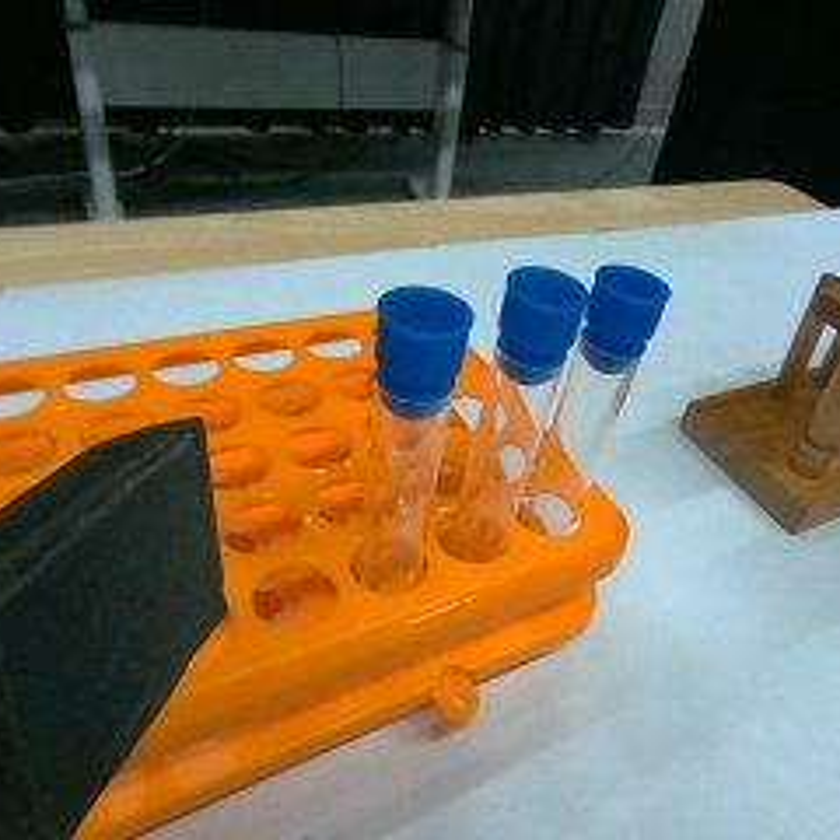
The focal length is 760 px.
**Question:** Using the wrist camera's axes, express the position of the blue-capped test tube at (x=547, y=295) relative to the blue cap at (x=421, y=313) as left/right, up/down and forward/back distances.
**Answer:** right by 22 millimeters, up by 5 millimeters, forward by 15 millimeters

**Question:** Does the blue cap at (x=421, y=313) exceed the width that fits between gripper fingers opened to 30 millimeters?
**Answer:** no

